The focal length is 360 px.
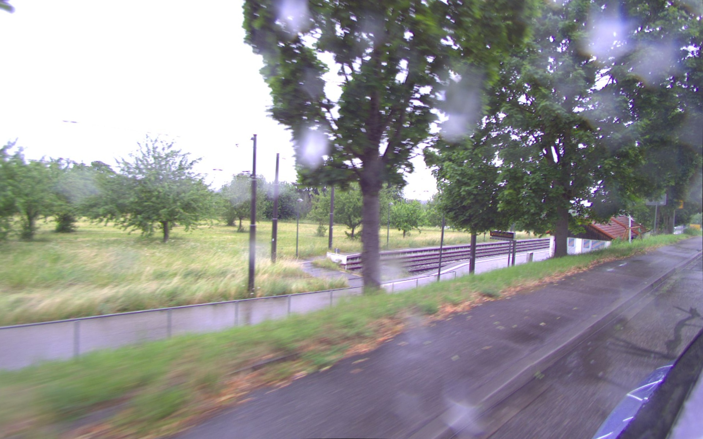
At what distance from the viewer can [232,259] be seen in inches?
888

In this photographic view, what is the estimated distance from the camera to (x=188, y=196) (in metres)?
24.4

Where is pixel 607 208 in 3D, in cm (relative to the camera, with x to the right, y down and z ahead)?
(974, -25, 1360)

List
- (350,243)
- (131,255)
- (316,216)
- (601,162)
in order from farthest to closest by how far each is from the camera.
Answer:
(316,216), (350,243), (131,255), (601,162)

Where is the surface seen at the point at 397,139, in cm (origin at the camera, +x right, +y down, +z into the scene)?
(87, -126, 625)

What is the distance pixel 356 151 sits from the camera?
689 centimetres

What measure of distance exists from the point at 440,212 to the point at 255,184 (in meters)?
7.98

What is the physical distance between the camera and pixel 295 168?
303 inches

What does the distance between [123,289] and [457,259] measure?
1127 inches

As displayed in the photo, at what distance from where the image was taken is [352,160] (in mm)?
7429

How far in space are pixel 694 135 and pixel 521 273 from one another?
826 cm

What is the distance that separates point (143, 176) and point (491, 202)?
21660 mm

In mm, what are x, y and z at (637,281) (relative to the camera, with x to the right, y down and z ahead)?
(5832, 1280, 7300)

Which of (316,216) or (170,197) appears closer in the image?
(170,197)

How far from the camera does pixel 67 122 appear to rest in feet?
44.9

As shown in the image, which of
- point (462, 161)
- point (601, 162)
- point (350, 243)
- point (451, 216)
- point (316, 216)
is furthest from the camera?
point (316, 216)

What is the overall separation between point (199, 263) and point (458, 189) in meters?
14.6

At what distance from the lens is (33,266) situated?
1766 centimetres

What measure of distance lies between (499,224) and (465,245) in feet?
95.4

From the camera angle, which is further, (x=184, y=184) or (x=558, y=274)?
(x=184, y=184)

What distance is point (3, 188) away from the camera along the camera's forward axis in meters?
20.8

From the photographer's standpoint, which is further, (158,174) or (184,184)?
(184,184)

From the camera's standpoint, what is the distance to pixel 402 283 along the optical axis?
21806 millimetres
